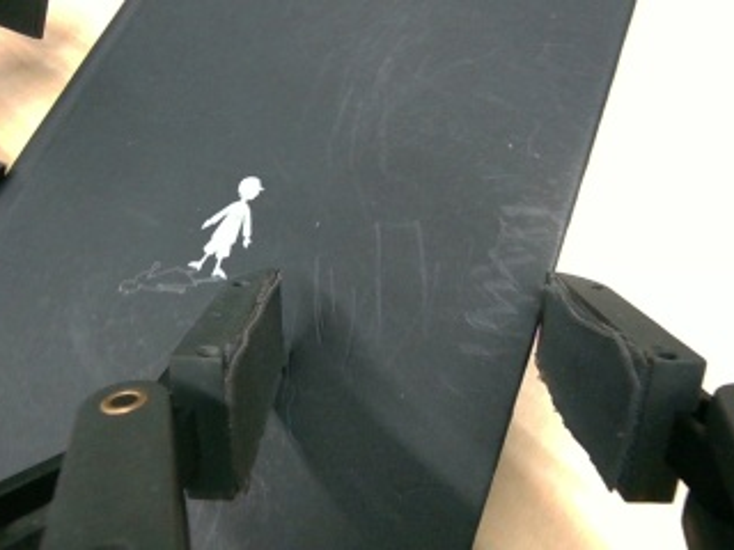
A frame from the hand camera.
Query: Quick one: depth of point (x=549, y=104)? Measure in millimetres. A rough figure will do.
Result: 103
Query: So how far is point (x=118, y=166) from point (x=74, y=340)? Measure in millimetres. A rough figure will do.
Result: 42
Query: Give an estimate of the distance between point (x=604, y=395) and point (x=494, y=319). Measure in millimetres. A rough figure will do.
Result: 24
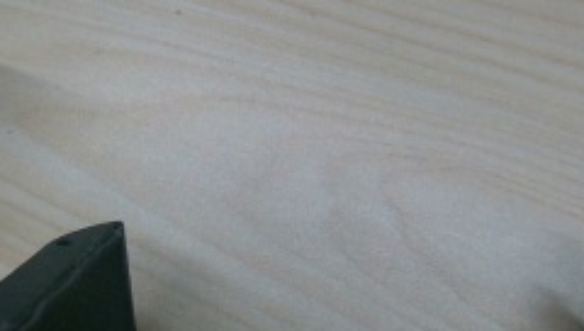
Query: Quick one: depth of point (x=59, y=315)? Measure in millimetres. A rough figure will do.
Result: 61
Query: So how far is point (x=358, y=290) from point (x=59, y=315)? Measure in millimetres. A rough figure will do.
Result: 57
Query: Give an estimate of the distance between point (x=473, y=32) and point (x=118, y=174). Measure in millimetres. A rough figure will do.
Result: 94
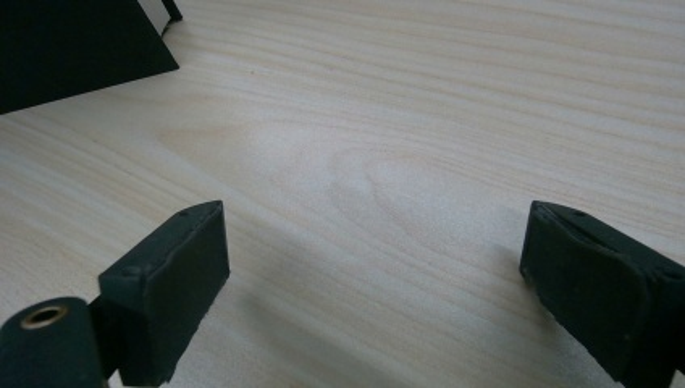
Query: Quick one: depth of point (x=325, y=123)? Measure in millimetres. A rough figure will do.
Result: 136
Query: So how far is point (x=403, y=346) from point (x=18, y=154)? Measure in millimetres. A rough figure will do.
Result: 172
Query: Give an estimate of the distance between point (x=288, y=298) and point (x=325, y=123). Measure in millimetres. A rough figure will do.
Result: 67
